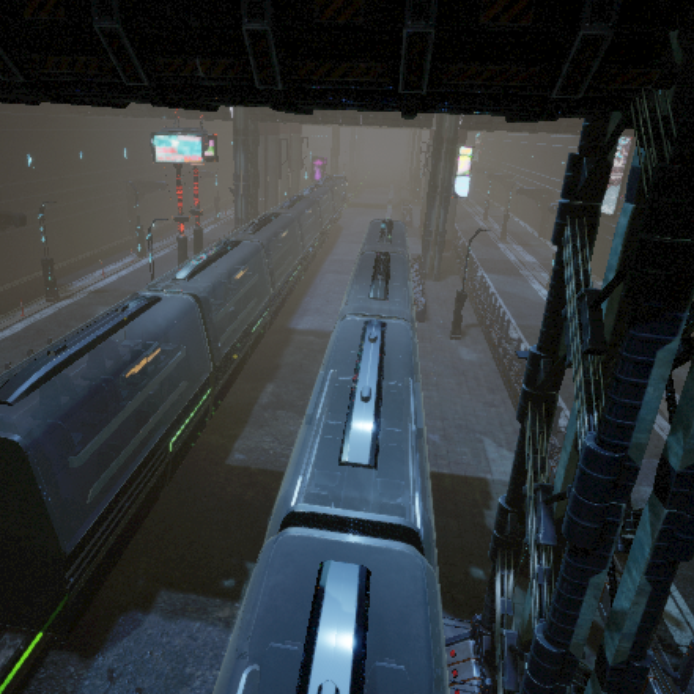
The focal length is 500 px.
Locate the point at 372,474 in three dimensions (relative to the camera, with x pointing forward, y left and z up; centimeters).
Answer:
(1076, -49, -262)

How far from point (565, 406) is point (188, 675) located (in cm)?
1596

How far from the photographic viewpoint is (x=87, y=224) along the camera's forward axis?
3764 cm

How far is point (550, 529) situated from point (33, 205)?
35.4 meters

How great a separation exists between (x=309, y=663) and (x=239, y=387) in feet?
59.0

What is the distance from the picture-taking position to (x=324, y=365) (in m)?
24.9

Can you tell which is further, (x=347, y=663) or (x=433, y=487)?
(x=433, y=487)

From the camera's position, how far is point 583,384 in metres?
6.36

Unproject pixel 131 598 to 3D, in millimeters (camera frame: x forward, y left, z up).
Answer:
(12483, 5309, -6129)

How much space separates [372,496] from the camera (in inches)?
400

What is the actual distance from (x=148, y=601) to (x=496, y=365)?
1696 centimetres

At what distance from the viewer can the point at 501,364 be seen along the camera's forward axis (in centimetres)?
2273

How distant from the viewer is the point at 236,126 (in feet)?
107

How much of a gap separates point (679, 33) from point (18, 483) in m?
12.1

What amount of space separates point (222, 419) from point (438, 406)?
844 centimetres

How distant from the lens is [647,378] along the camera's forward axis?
5406 millimetres

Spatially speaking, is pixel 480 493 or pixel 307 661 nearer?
pixel 307 661

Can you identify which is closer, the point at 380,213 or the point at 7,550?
the point at 7,550

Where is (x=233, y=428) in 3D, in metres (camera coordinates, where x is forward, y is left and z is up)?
(19.39, 4.40, -3.10)

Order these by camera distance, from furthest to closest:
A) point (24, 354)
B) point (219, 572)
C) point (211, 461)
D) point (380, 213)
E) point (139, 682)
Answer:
point (380, 213), point (24, 354), point (211, 461), point (219, 572), point (139, 682)

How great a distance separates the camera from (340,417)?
38.6 ft

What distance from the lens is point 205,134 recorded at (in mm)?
25078

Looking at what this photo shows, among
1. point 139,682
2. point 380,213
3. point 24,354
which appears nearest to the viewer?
point 139,682
